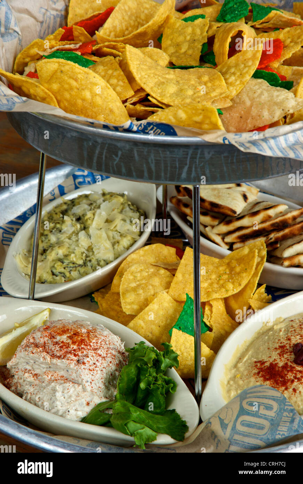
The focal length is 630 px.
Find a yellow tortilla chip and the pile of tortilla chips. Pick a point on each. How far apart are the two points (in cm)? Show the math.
Yellow tortilla chip: pixel (175, 80), depth ≈ 56.3 cm
Pile of tortilla chips: pixel (172, 295), depth ≈ 72.4 cm
Gap in the image plane ≈ 20.5 cm
Depth gap = 72.4 - 56.3 = 16.1 cm
Distance = √(gap in the image plane² + depth gap²) = √(20.5² + 16.1²) = 26.1 cm
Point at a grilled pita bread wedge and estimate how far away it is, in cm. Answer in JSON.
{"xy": [222, 198], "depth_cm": 79.0}
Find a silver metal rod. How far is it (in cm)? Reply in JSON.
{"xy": [196, 295], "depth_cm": 59.5}
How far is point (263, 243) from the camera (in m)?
0.726
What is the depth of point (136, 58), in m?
0.558
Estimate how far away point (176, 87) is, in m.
0.549
